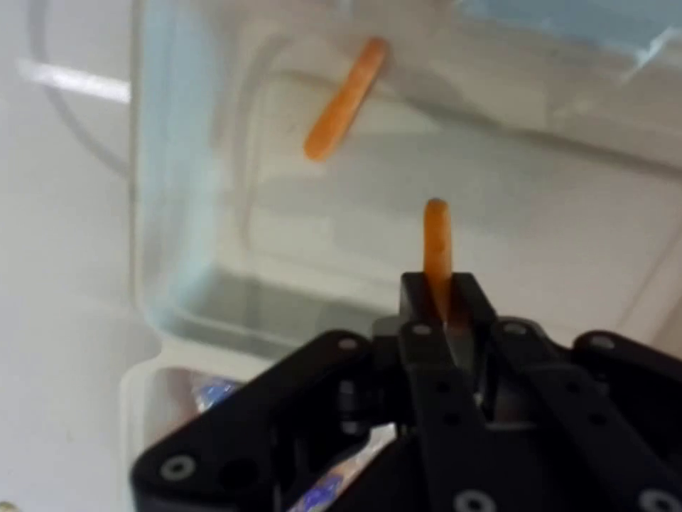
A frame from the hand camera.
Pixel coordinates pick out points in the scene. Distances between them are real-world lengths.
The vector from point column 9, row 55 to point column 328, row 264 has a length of 14.3 cm.
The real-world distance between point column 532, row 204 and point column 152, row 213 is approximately 13.8 cm.
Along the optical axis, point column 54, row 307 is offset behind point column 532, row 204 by 6.8 cm.
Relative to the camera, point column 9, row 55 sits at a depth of 19.3 cm.
